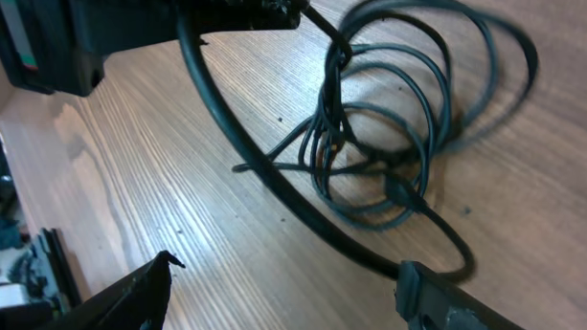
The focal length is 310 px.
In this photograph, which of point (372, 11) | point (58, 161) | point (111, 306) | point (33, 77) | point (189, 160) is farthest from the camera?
point (58, 161)

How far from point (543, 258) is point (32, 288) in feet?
1.876

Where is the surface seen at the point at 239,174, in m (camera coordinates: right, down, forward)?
(-0.060, 0.011, 0.346)

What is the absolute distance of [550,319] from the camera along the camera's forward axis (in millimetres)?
210

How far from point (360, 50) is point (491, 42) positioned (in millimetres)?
113

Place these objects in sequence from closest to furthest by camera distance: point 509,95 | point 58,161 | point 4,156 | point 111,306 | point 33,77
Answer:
point 111,306
point 33,77
point 509,95
point 58,161
point 4,156

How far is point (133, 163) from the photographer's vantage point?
42.9 centimetres

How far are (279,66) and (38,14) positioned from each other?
28.1 cm

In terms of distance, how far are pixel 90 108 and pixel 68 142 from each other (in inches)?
2.76

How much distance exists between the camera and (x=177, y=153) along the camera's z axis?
0.396 metres

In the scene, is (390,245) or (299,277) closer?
(390,245)

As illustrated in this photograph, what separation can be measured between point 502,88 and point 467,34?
0.194ft

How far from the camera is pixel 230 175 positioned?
351 millimetres

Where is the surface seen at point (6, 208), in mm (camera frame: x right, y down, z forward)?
(-1759, 264, 1854)

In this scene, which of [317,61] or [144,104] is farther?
[144,104]

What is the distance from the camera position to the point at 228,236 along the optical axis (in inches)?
13.16

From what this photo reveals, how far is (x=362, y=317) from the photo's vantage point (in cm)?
25.9

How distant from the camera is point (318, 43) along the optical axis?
0.341 m

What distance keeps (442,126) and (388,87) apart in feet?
0.214

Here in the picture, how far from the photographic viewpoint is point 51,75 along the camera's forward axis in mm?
106

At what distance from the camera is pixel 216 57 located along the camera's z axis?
0.405 m

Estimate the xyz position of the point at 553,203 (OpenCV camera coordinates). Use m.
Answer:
(0.186, 0.027, 0.223)

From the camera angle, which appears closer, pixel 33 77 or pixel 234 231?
pixel 33 77
